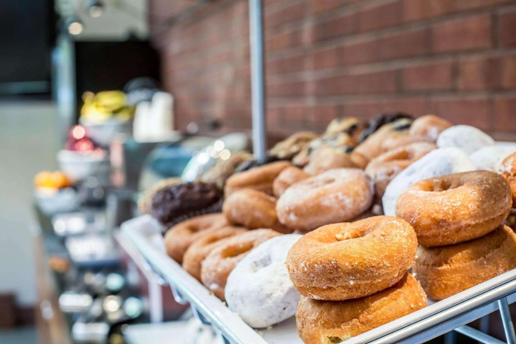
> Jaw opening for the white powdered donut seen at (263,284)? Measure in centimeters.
7 centimeters
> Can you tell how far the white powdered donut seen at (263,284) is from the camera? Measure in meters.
0.65 meters
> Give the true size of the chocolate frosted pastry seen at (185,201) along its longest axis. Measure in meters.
0.08 meters
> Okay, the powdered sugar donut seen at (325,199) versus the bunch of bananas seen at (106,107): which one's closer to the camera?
the powdered sugar donut
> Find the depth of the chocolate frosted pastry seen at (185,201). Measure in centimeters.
87 centimeters
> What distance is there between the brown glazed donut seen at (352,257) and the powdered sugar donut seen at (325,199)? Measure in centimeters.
13 centimeters
